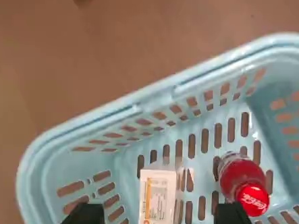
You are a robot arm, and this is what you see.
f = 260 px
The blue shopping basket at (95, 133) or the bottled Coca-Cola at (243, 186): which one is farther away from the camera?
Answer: The blue shopping basket.
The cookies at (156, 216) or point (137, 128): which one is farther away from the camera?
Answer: Point (137, 128).
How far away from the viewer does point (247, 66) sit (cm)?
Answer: About 22.8 cm.
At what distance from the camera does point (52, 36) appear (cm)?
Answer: About 47.0 cm.
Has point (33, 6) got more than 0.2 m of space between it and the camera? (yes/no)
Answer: Yes.
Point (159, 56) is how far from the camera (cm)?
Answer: About 42.5 cm.
